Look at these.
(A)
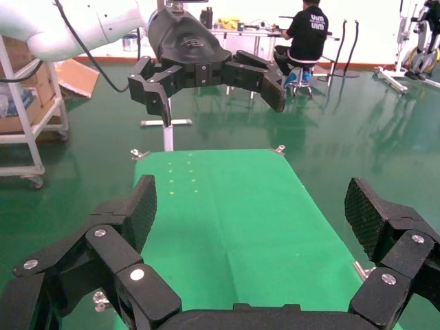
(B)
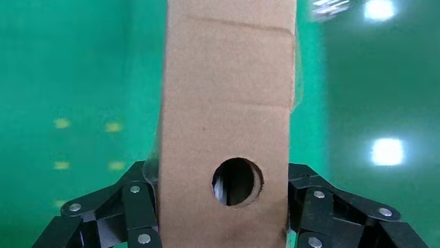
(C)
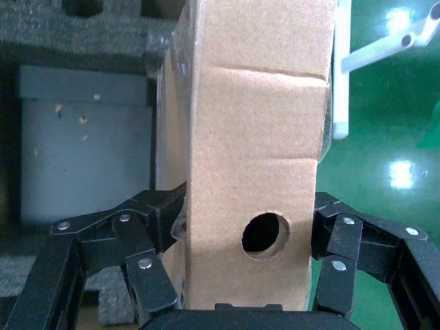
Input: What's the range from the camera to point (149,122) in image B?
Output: about 486 mm
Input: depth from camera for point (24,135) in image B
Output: about 440 mm
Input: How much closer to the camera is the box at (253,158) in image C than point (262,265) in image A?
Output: 676 mm
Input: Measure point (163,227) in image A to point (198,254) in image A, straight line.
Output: about 159 mm
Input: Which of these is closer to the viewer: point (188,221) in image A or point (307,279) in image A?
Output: point (307,279) in image A
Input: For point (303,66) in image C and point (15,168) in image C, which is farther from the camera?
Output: point (15,168) in image C
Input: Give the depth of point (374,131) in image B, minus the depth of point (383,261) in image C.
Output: 494 mm
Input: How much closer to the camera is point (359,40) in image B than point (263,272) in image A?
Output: 138 mm
